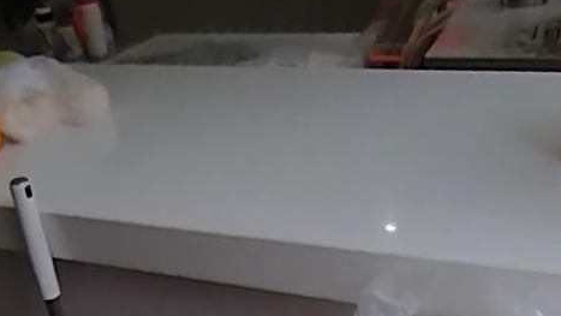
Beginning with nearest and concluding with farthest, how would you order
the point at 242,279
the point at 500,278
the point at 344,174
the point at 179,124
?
the point at 500,278, the point at 242,279, the point at 344,174, the point at 179,124

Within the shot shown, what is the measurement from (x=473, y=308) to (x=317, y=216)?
83.6 cm

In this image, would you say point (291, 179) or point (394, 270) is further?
point (291, 179)

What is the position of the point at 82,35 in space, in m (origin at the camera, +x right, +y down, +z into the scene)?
(-0.621, -0.383, 2.134)

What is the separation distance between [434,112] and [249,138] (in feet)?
1.526

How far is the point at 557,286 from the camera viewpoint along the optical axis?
0.598m

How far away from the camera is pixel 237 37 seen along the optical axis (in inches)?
84.11

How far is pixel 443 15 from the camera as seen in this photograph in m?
1.504

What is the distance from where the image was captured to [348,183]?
1.370 m

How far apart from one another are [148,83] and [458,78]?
64.3 centimetres

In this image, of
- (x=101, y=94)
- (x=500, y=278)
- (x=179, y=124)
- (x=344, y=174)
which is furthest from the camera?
(x=179, y=124)

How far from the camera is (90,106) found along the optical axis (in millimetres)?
995

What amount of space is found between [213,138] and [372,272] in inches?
35.93

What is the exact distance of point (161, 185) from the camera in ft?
4.891

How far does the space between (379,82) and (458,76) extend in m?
0.161

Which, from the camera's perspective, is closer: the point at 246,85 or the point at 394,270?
the point at 394,270

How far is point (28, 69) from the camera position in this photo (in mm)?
1003

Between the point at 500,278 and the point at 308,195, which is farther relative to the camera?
the point at 308,195

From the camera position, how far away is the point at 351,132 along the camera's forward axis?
1.331 meters

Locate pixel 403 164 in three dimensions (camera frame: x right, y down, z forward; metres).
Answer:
(0.232, 0.012, 1.272)

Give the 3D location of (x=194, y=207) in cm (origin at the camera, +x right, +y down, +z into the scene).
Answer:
(-18.9, 10.8, 146.9)

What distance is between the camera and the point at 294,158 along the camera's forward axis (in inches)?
57.31

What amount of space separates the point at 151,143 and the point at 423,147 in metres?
0.609
